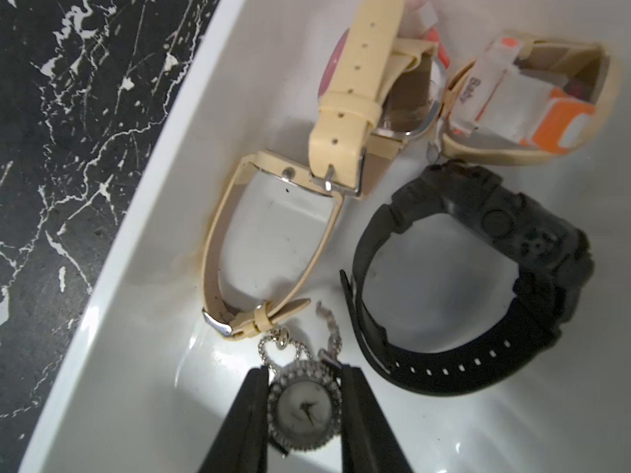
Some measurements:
[INFO] up/down move to align with the storage box at (160,228) (tool frame): 4.0 cm up
[INFO] the small jewelled watch at (303,411) camera depth: 8.5 cm
[INFO] fingers to the storage box at (160,228) forward along the gripper's axis: 1.7 cm
[INFO] lateral gap from the fingertips to the small jewelled watch at (303,411): 0.6 cm to the left
